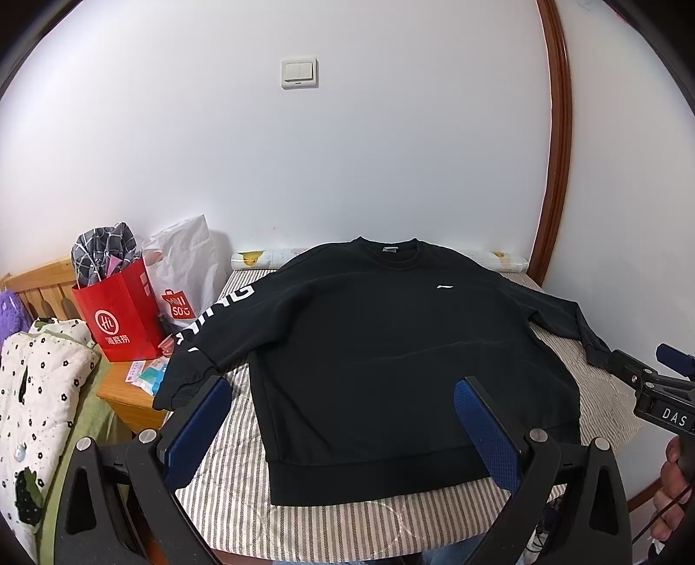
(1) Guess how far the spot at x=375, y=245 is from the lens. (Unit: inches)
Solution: 27.6 inches.
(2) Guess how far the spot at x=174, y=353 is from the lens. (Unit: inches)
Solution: 16.3 inches.
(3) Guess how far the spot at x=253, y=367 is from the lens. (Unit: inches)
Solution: 14.5 inches.
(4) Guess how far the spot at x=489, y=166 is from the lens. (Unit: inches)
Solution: 24.4 inches.
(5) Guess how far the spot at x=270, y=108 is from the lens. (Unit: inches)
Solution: 20.2 inches.
